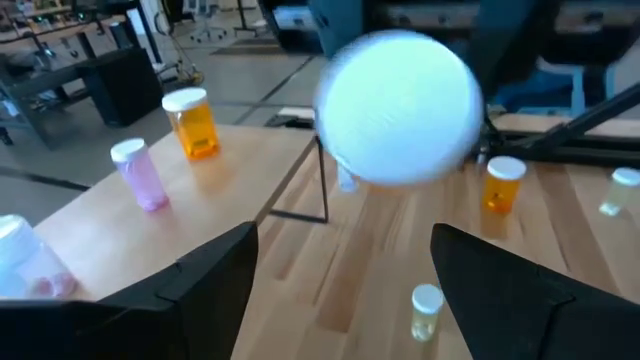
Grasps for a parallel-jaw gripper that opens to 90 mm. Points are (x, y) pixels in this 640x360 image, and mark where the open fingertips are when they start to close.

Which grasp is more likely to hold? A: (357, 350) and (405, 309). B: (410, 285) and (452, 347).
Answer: B

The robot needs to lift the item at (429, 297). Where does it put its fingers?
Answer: [[399, 309], [449, 322]]

